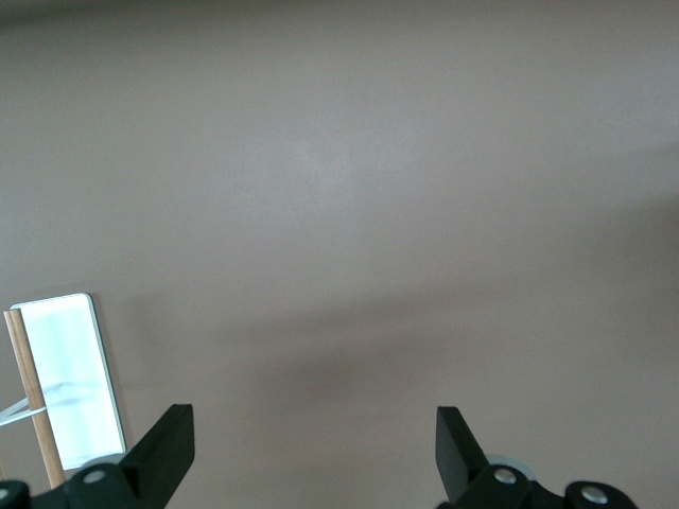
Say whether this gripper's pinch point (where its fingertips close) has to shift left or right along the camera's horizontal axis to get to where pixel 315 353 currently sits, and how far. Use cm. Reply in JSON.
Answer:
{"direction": "left", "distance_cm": 2.7}

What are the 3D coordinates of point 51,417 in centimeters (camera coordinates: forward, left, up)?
(56.9, 40.7, -22.1)

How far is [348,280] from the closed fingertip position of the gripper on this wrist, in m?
0.401

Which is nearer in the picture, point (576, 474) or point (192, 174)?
point (192, 174)

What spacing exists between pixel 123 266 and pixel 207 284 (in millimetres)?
116

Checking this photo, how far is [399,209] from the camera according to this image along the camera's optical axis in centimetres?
55.5

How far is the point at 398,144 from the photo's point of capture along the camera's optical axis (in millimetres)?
547

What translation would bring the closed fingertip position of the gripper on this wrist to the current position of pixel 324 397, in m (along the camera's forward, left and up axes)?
(0.413, 0.016, -0.132)

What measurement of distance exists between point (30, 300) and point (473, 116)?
0.652 m

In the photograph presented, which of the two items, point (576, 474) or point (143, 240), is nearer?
point (143, 240)

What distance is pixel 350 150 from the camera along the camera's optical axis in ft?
1.795

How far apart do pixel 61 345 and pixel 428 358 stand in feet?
1.664

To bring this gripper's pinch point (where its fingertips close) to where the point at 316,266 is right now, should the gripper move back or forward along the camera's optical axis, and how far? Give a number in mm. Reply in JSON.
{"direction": "forward", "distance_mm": 396}

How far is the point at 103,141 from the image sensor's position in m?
0.541

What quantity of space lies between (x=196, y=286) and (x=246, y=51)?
319 mm

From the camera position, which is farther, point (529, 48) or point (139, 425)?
point (139, 425)

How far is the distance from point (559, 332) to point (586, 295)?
0.063 m

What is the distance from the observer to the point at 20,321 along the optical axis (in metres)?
0.460

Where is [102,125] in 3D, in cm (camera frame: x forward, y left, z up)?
(53.9, 31.8, 17.7)

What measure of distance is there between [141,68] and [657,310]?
30.58 inches

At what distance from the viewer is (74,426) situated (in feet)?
1.874

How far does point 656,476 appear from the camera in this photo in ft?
1.954

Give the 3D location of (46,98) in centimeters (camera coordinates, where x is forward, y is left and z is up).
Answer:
(53.5, 38.9, 21.1)

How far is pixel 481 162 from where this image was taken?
0.551m

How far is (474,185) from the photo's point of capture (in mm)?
554
